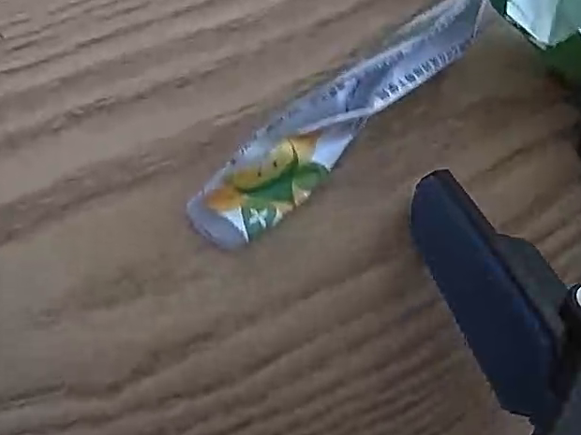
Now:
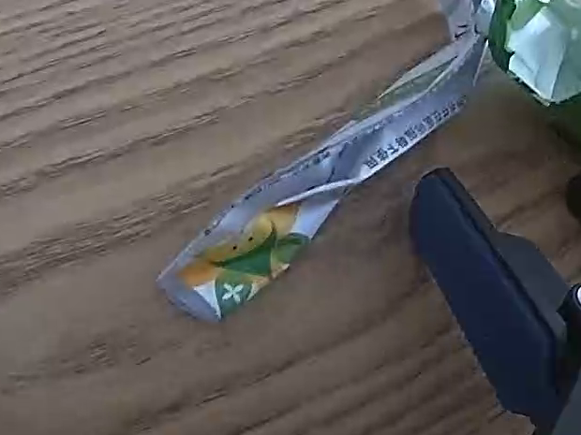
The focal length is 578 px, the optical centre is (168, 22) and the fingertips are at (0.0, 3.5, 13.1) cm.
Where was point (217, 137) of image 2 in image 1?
[236, 81]
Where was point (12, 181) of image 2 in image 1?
[41, 124]
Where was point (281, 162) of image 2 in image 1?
[299, 98]
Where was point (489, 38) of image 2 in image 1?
out of view
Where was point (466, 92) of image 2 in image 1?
[468, 37]
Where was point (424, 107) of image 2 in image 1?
[431, 47]
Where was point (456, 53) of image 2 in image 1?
[457, 0]
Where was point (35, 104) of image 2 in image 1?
[63, 52]
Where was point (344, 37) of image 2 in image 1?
out of view
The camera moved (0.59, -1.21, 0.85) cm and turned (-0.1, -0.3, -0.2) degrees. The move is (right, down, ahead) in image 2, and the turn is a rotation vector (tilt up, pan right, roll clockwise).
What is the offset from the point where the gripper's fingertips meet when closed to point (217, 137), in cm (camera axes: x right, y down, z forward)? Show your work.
In image 1: (236, 81)
Lens distortion: small
With the camera's turn undone = (236, 81) rotated by (0.1, 0.3, 0.2) degrees = (239, 80)
Shift in y = 80 - 137 = -57 px
Pixels from centre = 80 - 22 = 58 px
Depth = (focal length * move down - pixels from centre * move ahead) / shift = (578 * (-1.21) - 58 * 0.85) / (-57) = (-699.38 - 49.3) / (-57) = -748.68 / (-57) = 13.1 cm
Right of the camera = (x - centre x) * depth / focal length = (217 - 168) * 13.1 / 578 = 1.1 cm
Down from the camera = (y - centre y) * depth / focal length = (137 - 22) * 13.1 / 578 = 2.6 cm
From the fingertips = (right, down, depth) - fingertips = (1.1, 2.6, 13.1) - (0.0, 3.5, 13.1) = (1.1, -0.9, 0.0) cm
Would closing now pinch that exact spot? yes
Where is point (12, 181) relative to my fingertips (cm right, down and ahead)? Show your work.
In image 1: (41, 124)
Lens distortion: too large to triangulate
Estimated depth ~ 12.0 cm
Right of the camera ~ -3.4 cm
Down from the camera ~ 3.5 cm
From the fingertips = (right, down, depth) - fingertips = (-3.4, 3.5, 12.0) - (0.0, 3.5, 13.1) = (-3.4, 0.0, -1.1) cm
Would closing now pinch that exact spot? maybe
